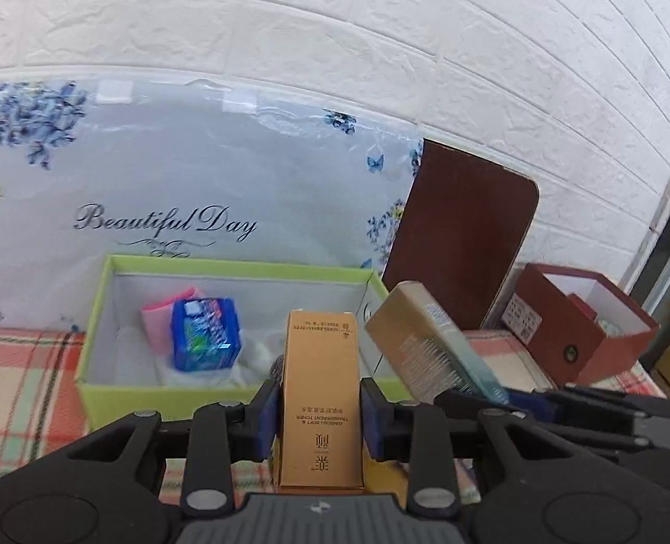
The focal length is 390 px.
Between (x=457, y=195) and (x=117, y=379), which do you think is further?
(x=457, y=195)

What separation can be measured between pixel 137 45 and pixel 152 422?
1.021 ft

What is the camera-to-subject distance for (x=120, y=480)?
0.189 feet

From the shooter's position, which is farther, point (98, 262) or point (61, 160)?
point (98, 262)

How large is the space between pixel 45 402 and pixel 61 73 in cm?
29.1

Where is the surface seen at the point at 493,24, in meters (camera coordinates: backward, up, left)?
(-0.339, 0.278, -0.178)

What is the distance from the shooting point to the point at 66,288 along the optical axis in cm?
32.1

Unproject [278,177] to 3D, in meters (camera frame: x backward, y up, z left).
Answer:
(-0.343, 0.087, 0.051)

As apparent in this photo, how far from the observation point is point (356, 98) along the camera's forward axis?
13.73 inches

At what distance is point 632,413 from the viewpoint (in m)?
0.149

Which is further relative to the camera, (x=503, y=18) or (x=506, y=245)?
(x=506, y=245)

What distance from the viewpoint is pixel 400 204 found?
40.3 cm

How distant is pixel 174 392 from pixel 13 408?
18.7cm

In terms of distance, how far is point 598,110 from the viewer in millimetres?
448

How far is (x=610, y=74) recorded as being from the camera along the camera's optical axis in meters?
0.418

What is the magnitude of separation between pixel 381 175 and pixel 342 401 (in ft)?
0.938

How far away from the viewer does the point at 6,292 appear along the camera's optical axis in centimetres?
29.3

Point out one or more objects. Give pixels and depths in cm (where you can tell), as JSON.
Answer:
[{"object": "tall gold box", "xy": [320, 399], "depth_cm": 13.1}, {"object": "dark red open box", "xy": [579, 326], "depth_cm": 45.1}, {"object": "lime-green open box", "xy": [243, 394]}, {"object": "blue packet", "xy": [205, 334], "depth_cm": 31.9}]
